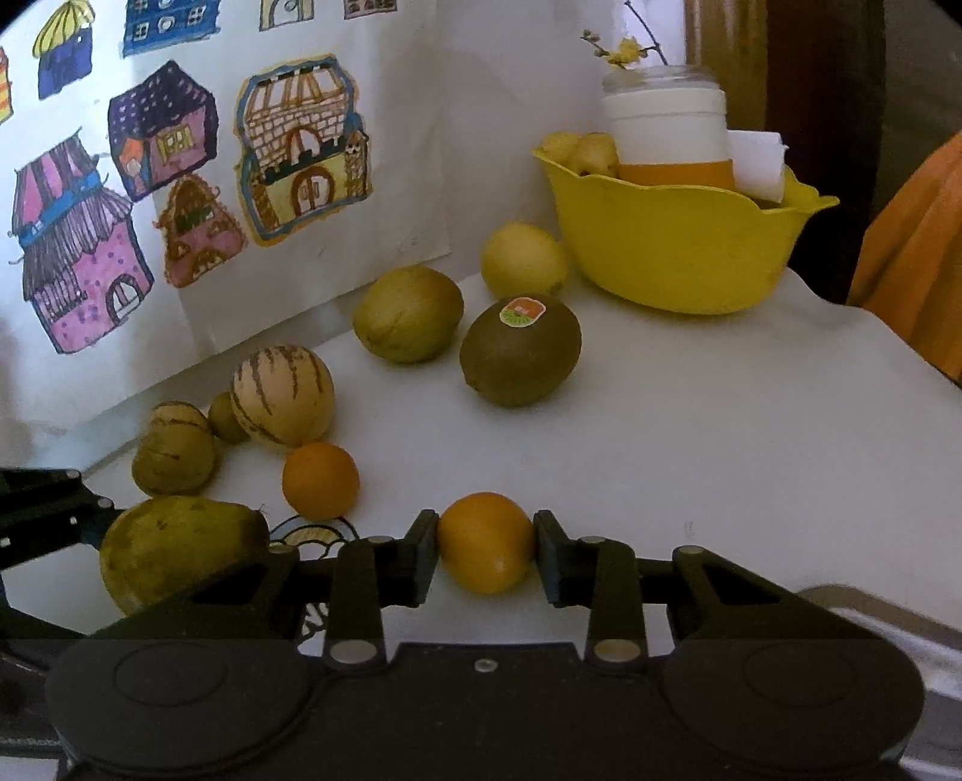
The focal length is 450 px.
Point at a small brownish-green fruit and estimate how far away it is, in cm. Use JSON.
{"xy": [222, 416], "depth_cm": 20.5}
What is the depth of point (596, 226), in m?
0.248
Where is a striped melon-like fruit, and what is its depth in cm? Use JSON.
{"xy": [282, 392], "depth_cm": 18.4}
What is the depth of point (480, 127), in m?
0.272
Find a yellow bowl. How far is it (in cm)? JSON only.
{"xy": [676, 248], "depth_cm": 22.5}
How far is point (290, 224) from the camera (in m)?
0.224
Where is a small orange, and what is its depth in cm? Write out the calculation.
Location: (322, 481)
Opposite edges: (307, 443), (332, 519)
Apparent span = √((332 - 307)² + (519 - 443)²) = 80 px
True span ≈ 3.3 cm
Depth = focal length × true span / apparent span = 450 × 3.3 / 80 = 18.6 cm
